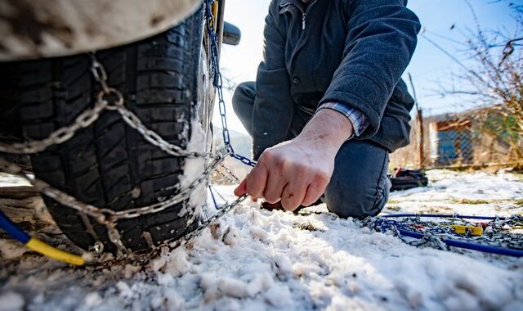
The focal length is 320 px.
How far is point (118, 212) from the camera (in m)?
0.452
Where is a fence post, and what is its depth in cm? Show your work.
Pixel: (419, 126)
Opposite edges: (409, 73), (423, 168)
Span in pixels = sqrt((423 - 409)**2 + (168 - 73)**2) = 96 px
True span ~ 130.2 cm
Distance from the camera = focal length * true span / span in pixels = 320 * 130.2 / 96 = 434.0 cm
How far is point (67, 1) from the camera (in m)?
0.367
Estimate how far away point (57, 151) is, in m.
0.424
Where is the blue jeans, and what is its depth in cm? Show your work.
Pixel: (350, 164)
Opposite edges: (235, 90), (386, 201)
Span in pixels = sqrt((386 - 235)**2 + (201 - 90)**2) = 187 px
True span ~ 57.6 cm
Distance from the camera = focal length * true span / span in pixels = 320 * 57.6 / 187 = 98.6 cm
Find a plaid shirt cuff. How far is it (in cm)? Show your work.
Pixel: (350, 115)
Opposite edges: (326, 102), (366, 128)
Span in pixels = sqrt((366 - 326)**2 + (128 - 102)**2) = 48 px
True span ~ 9.7 cm
Distance from the camera = focal length * true span / span in pixels = 320 * 9.7 / 48 = 64.7 cm
